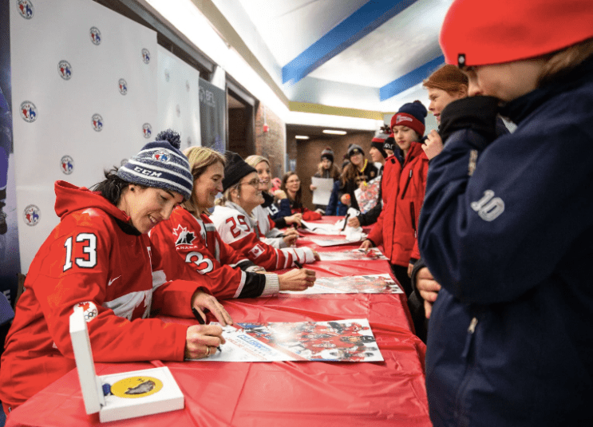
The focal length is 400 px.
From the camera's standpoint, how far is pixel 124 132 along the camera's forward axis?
2590mm

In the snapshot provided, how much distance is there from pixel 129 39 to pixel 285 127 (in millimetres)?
7389

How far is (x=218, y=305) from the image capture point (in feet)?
4.28

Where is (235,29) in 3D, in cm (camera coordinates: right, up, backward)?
(-72, 214, -463)

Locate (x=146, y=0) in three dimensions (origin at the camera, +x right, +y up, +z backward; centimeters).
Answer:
(-107, 152, -284)

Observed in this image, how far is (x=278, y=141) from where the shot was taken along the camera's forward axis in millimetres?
8609

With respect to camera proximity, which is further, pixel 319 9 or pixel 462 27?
pixel 319 9

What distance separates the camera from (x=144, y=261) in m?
1.31

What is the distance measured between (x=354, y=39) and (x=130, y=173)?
5.93 m

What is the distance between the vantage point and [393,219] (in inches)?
96.0

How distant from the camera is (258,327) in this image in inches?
48.5

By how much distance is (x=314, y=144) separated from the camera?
13.0 m

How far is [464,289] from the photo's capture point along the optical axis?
547mm

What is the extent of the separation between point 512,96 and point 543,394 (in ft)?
1.38

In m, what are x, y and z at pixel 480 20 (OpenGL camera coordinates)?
(0.27, 0.28, -0.58)

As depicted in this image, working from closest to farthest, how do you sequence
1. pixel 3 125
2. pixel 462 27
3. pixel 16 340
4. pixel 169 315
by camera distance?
pixel 462 27
pixel 16 340
pixel 169 315
pixel 3 125

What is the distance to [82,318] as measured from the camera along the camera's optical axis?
2.22 ft

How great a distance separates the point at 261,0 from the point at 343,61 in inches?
152

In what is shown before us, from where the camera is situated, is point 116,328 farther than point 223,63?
No

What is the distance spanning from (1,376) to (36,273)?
31 centimetres

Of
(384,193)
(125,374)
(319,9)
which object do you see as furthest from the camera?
(319,9)

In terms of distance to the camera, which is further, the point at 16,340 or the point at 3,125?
the point at 3,125

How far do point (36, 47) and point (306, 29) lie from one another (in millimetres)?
5144
